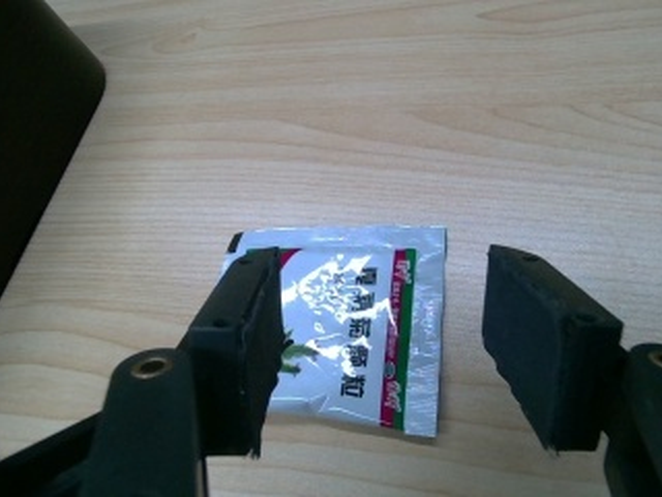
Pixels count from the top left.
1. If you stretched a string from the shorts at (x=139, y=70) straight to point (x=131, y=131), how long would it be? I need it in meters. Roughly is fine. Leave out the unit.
no shorts in this image
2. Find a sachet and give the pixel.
(x=342, y=328)
